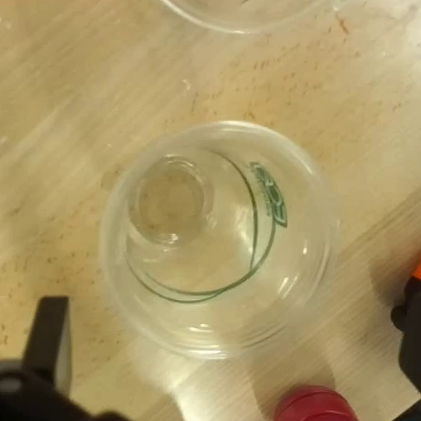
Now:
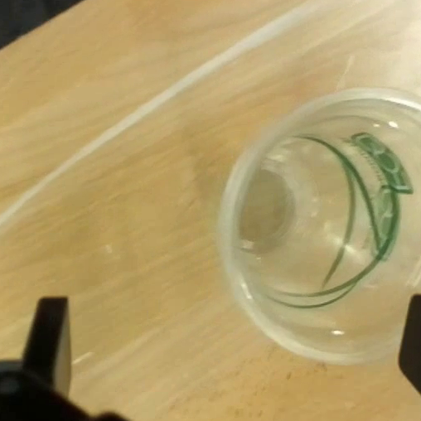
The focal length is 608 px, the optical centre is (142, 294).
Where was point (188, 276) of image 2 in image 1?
[81, 41]
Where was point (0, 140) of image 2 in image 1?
out of view
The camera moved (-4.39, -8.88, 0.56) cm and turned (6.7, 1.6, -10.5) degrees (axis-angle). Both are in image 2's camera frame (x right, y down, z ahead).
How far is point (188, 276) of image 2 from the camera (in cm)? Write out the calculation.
Same point in image 1: (81, 41)
Lens distortion: small
Without the rotation = (81, 41) rotated by (-6.7, -1.6, 10.5) degrees = (106, 112)
Disparity in y = 112 − 276 = -164 px
Pixels from centre = 112 − 294 = -182 px
Depth = (focal length × move down − pixels from centre × move ahead) ÷ disparity = (608 × (-8.88) − (-182) × 0.56) ÷ (-164) = (-5399.04 − (-101.92)) ÷ (-164) = -5297.12 ÷ (-164) = 32.3 cm
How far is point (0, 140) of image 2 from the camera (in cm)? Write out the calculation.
Same point in image 1: out of view, so can't triangulate
Depth by eye ≈ 30.2 cm
